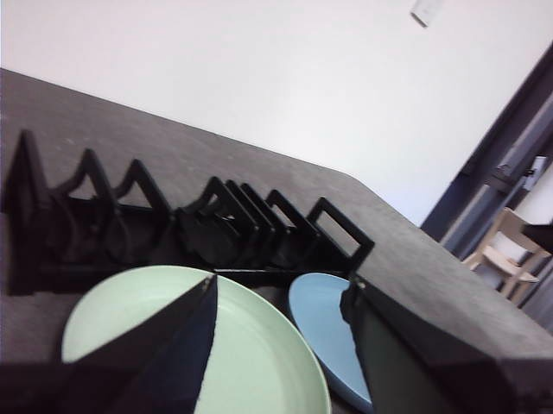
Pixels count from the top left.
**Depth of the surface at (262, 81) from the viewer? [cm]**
That's 92.1 centimetres.

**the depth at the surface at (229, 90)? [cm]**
Somewhere near 88.7 centimetres.

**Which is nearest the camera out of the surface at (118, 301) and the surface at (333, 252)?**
Looks like the surface at (118, 301).

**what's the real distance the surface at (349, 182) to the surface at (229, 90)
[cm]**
approx 47.7 centimetres

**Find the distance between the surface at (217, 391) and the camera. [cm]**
It's about 29.3 centimetres away.

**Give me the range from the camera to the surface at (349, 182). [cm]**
Maybe 118.3 centimetres.

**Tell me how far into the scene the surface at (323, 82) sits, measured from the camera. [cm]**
The depth is 102.2 centimetres.

